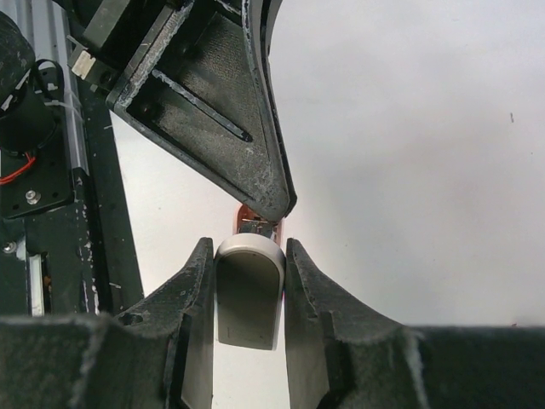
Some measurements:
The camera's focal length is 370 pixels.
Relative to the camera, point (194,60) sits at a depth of 15.5 cm.
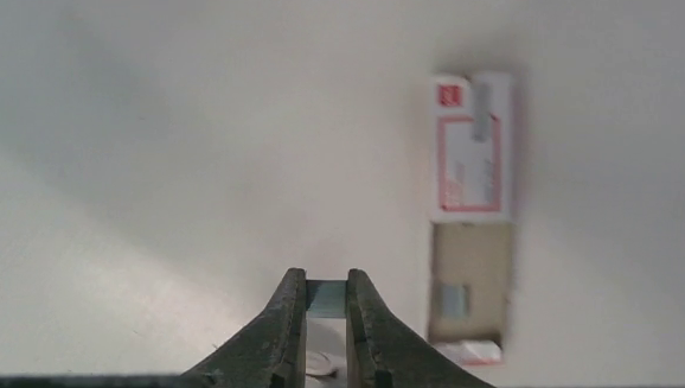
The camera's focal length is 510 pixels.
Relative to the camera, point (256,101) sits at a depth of 25.8 cm.
